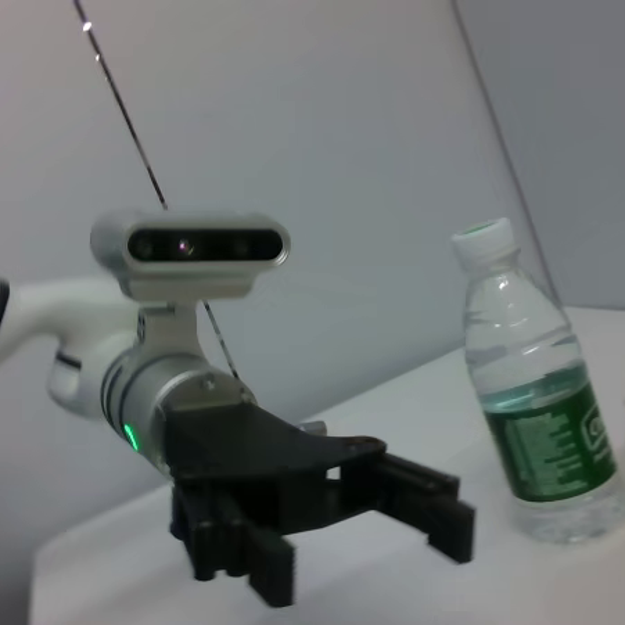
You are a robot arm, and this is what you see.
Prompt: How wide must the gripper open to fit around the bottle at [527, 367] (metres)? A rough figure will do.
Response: 0.06

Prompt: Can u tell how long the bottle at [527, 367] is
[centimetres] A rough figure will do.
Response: 18

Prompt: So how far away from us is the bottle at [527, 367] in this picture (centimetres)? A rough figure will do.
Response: 44

